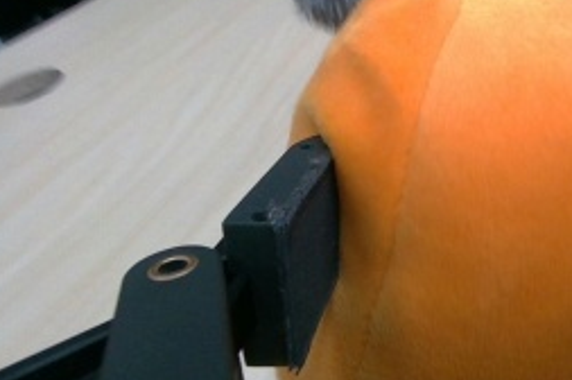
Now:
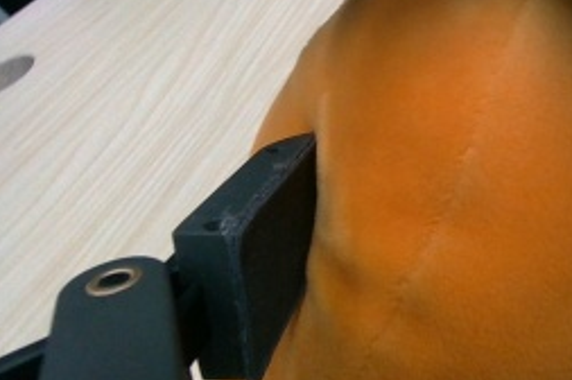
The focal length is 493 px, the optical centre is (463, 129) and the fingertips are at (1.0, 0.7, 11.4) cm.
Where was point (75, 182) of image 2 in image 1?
[112, 195]
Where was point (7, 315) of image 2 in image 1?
[46, 317]
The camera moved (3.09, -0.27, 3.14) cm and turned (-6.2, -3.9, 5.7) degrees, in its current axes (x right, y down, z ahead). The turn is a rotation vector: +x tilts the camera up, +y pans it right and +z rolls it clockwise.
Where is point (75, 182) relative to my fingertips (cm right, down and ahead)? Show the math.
Same point in image 1: (112, 195)
Lens distortion: small
Corrected for the turn = (112, 195) rotated by (6.2, 3.9, -5.7) degrees = (169, 171)
Shift in x = 169 − 75 = 94 px
Pixels from centre = 169 − 463 = -294 px
Depth = (focal length × move right − pixels from centre × move ahead) ÷ shift = (493 × 3.09 − (-294) × 3.14) ÷ 94 = (1523.37 − (-923.16)) ÷ 94 = 2446.53 ÷ 94 = 26.0 cm
Right of the camera ≈ -20.7 cm
Down from the camera ≈ 2.8 cm
Offset = (right, down, depth) − fingertips = (-20.7, 2.8, 26.0) − (1.0, 0.7, 11.4) = (-21.7, 2.1, 14.6) cm
If I closed now, would that point be between the fingertips? no
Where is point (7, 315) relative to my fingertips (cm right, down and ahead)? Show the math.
Same point in image 1: (46, 317)
Lens distortion: small
Corrected for the turn = (46, 317) rotated by (6.2, 3.9, -5.7) degrees = (130, 285)
Shift in x = 130 − 7 = 123 px
Pixels from centre = 130 − 463 = -333 px
Depth = (focal length × move right − pixels from centre × move ahead) ÷ shift = (493 × 3.09 − (-333) × 3.14) ÷ 123 = (1523.37 − (-1045.62)) ÷ 123 = 2568.99 ÷ 123 = 20.9 cm
Right of the camera ≈ -19.5 cm
Down from the camera ≈ 8.0 cm
Offset = (right, down, depth) − fingertips = (-19.5, 8.0, 20.9) − (1.0, 0.7, 11.4) = (-20.5, 7.3, 9.5) cm
If I closed now, would that point be between the fingertips? no
